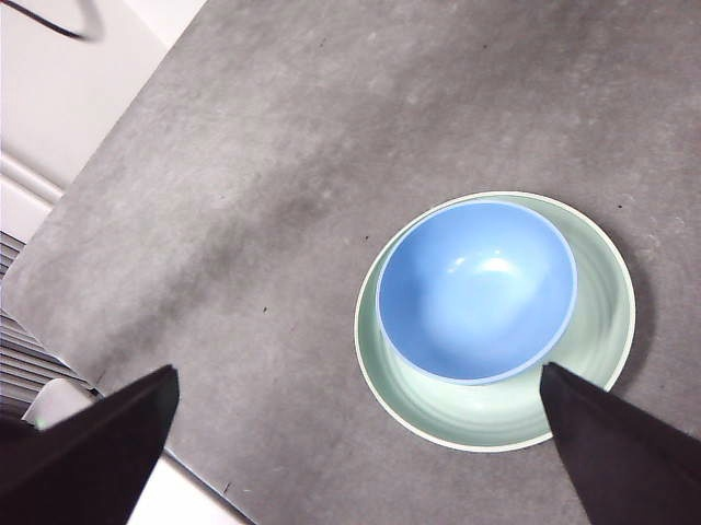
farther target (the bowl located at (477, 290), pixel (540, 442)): the bowl located at (477, 290)
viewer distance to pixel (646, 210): 362 mm
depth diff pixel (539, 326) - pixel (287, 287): -133 mm
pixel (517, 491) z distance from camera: 317 mm
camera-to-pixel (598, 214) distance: 376 mm
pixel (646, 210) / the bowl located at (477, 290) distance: 134 mm
